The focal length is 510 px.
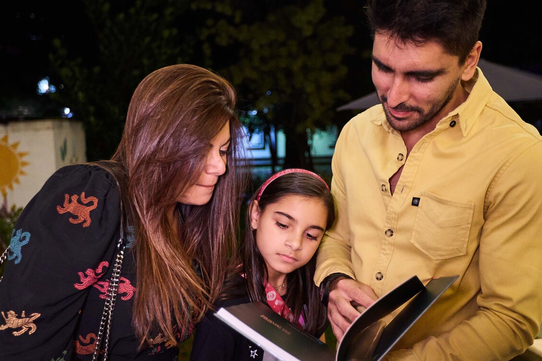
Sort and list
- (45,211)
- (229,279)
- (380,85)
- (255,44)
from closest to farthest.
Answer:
(45,211)
(380,85)
(229,279)
(255,44)

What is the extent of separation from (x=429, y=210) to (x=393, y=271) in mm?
222

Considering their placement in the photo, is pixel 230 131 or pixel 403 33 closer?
pixel 403 33

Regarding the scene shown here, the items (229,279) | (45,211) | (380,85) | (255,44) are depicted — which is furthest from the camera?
(255,44)

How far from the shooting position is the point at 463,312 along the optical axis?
1.51m

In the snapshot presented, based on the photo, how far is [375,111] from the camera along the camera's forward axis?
1782 millimetres

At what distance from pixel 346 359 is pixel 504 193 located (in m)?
0.62

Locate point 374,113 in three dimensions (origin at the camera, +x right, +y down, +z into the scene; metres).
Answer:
(0.36, -0.23, 1.78)

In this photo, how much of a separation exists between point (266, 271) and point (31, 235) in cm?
90

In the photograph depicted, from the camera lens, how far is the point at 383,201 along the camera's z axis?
5.28ft

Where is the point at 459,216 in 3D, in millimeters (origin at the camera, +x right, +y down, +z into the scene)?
(534, 102, 1431)

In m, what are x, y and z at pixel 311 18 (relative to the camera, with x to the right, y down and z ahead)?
(0.72, -2.87, 9.08)

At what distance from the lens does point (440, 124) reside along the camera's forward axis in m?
1.52

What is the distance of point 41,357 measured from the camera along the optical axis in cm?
127

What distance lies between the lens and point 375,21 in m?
1.49

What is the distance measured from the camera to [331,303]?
155cm

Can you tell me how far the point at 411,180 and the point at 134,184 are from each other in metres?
0.82

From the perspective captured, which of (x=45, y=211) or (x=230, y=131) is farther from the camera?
(x=230, y=131)

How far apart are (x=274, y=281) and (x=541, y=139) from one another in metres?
1.04

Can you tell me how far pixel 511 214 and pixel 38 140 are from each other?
209 inches

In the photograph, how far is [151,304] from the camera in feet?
4.72

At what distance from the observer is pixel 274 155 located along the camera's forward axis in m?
11.5

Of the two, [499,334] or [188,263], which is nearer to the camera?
[499,334]
